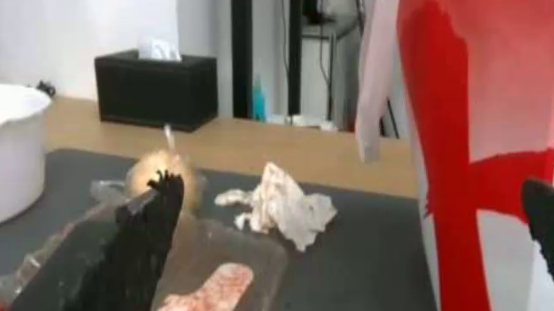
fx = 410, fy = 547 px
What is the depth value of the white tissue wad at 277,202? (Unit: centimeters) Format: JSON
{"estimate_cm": 50}
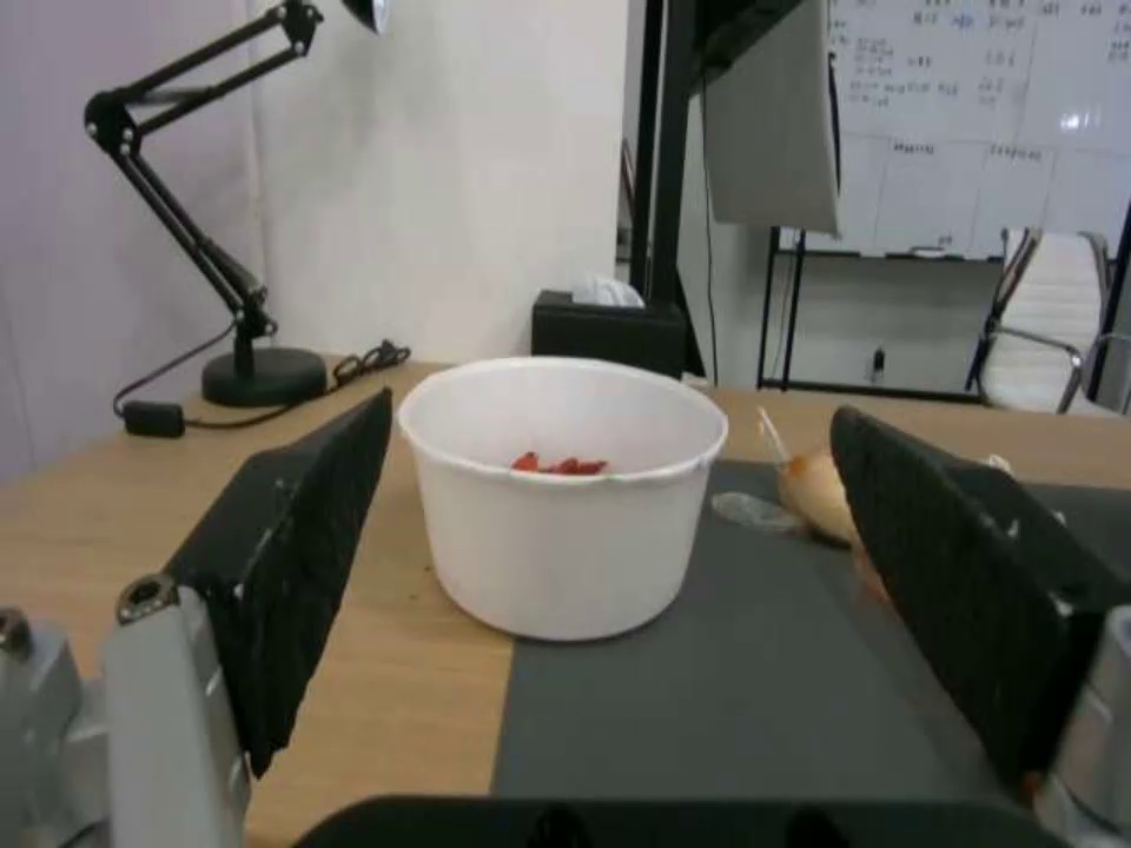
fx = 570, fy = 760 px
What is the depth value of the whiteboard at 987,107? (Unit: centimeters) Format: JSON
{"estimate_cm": 255}
